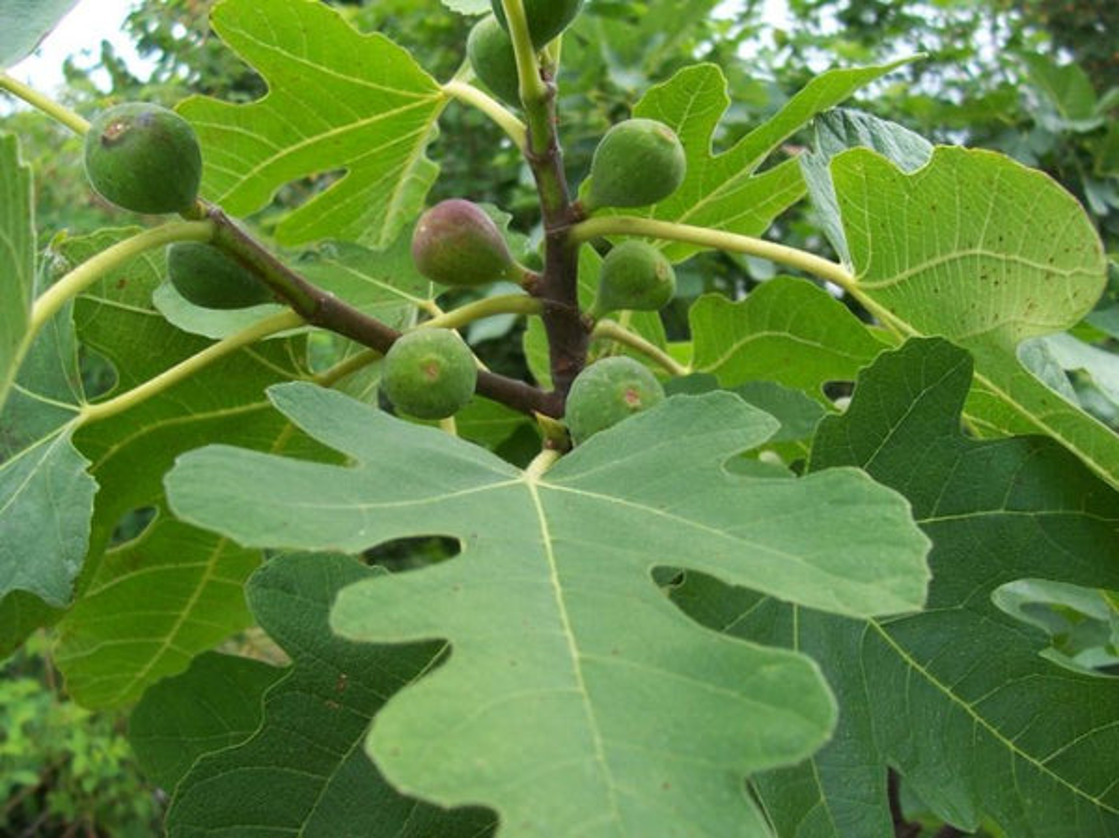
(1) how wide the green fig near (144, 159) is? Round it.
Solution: 0.04 m
